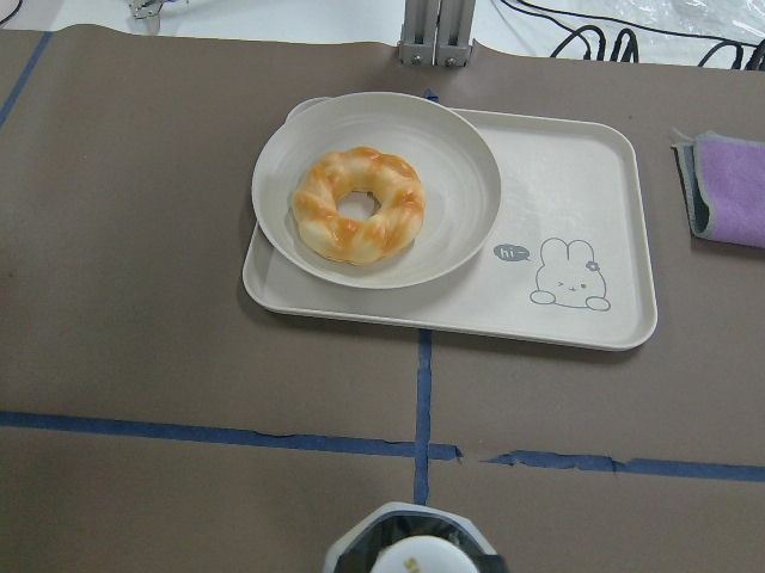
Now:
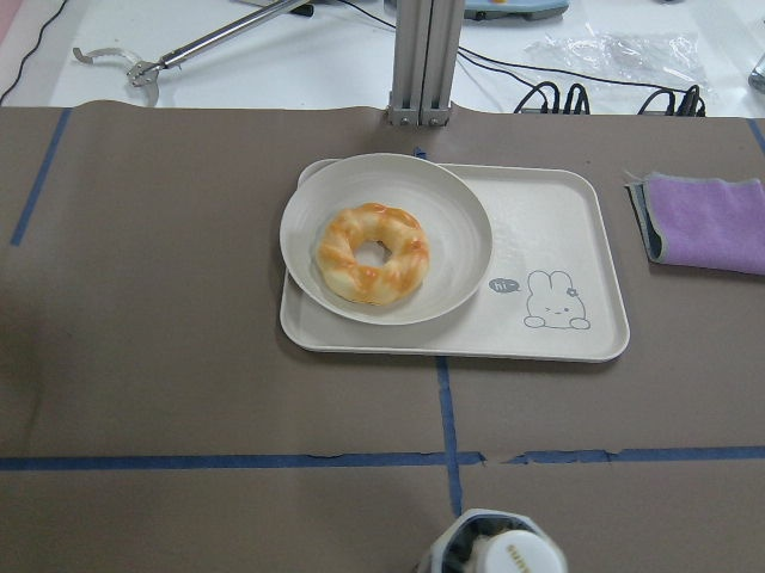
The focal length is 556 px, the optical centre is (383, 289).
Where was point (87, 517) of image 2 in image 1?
out of view
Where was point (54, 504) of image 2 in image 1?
out of view
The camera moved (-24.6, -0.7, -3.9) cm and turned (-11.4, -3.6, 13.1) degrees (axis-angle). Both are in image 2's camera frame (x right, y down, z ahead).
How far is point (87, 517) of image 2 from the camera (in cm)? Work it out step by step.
Same point in image 1: out of view, so can't triangulate
Estimated depth ≈ 42.9 cm
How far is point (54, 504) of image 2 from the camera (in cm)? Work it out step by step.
Same point in image 1: out of view, so can't triangulate
Estimated depth ≈ 43.6 cm
